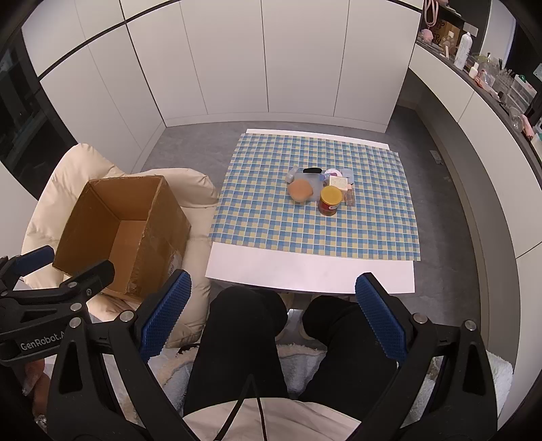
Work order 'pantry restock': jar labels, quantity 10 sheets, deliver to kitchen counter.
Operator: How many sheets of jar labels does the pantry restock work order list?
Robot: The work order lists 10 sheets of jar labels.
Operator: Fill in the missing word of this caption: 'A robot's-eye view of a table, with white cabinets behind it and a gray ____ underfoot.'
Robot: Floor
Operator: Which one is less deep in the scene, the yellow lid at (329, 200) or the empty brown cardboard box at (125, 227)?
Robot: yellow lid
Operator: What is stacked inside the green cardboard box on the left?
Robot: The cardboard box on the left is brown rather than green, and it looks empty.
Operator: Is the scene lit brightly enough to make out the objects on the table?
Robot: Yes, the scene is lit well enough to make them out.
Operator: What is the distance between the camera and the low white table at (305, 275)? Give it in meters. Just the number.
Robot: 0.474
